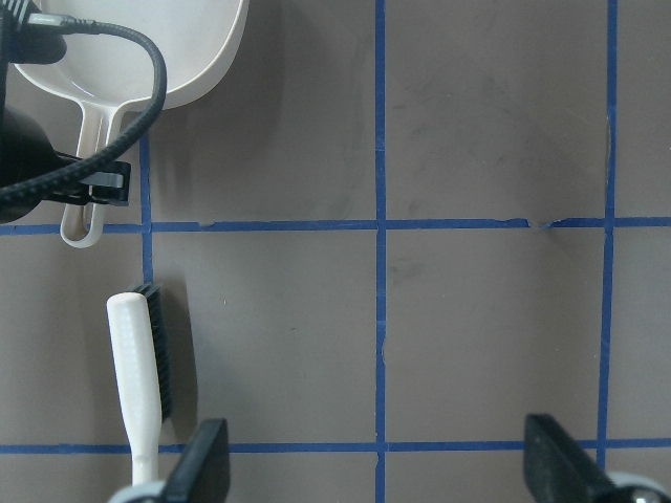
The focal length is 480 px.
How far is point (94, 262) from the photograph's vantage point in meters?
0.506

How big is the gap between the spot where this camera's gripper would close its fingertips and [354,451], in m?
0.393

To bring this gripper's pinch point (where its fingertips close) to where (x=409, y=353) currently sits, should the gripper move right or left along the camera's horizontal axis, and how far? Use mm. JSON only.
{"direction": "right", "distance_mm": 61}

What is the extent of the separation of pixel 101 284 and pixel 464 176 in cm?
39.5

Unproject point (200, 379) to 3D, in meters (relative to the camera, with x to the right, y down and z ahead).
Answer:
(-0.150, 0.140, 0.515)

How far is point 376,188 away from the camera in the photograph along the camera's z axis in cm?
50.0

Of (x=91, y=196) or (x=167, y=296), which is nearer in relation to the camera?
(x=91, y=196)

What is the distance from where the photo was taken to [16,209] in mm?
254

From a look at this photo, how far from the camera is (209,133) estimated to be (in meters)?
0.496

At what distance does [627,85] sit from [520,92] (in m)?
0.110

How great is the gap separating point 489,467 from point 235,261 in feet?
1.148

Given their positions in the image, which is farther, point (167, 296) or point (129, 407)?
point (167, 296)

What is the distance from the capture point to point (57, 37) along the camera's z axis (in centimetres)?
31.0

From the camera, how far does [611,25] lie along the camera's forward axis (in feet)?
1.601

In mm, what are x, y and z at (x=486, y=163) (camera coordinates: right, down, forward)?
(149, -87, 498)

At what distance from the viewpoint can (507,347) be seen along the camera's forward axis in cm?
51.1

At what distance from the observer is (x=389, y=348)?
51.2 centimetres

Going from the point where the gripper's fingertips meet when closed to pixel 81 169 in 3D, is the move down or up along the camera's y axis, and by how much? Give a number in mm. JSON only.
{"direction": "up", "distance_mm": 102}

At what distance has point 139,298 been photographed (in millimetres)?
457

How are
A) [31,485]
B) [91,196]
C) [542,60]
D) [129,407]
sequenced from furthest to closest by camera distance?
[31,485] > [542,60] > [129,407] > [91,196]

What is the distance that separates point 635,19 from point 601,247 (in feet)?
0.768

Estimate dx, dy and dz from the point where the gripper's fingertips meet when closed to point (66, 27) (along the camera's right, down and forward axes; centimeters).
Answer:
(-18.8, -20.2, 15.1)

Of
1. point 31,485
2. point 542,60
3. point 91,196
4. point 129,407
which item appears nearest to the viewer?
point 91,196

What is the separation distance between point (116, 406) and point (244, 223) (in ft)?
0.788

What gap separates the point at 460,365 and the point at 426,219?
159 mm

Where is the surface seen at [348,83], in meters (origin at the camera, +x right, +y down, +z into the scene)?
(0.007, -0.168, 0.493)

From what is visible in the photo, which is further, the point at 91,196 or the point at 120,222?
the point at 120,222
